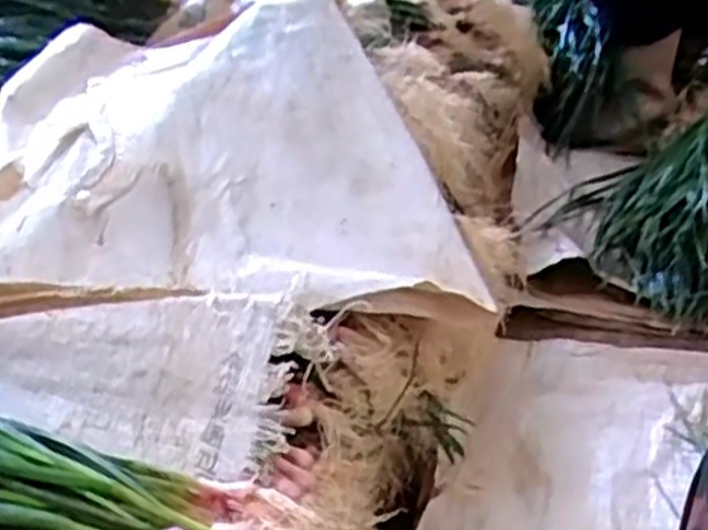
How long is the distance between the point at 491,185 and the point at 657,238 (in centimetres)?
25.9

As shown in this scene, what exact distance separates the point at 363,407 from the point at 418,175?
25.6cm

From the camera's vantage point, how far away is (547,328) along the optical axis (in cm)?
115.9

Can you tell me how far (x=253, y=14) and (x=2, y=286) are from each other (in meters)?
0.423

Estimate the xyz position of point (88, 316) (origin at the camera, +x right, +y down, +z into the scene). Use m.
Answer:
(-0.187, 0.037, 0.636)

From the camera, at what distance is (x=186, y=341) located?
2.079 feet

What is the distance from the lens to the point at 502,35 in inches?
49.71

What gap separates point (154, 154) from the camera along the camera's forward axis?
74.5 centimetres

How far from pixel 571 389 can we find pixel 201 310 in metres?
0.564

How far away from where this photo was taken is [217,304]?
64.0 cm

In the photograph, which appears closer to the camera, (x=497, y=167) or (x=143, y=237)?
(x=143, y=237)

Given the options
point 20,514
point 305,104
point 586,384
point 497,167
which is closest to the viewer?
point 20,514

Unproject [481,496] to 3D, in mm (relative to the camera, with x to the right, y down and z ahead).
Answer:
(121, 219, 880)

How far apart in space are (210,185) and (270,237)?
0.066m

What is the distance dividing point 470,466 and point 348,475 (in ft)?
0.906

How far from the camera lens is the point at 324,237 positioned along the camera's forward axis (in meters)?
0.781

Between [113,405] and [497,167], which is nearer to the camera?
[113,405]

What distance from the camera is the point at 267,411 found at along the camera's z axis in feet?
2.008

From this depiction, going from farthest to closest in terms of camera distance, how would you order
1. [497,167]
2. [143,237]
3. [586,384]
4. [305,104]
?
[497,167] → [586,384] → [305,104] → [143,237]

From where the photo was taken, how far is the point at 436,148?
100.1 centimetres

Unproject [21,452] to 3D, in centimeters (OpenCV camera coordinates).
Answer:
(-18.7, 10.5, 50.8)

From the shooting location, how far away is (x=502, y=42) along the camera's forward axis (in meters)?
1.262

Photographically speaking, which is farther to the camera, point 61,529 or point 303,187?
point 303,187
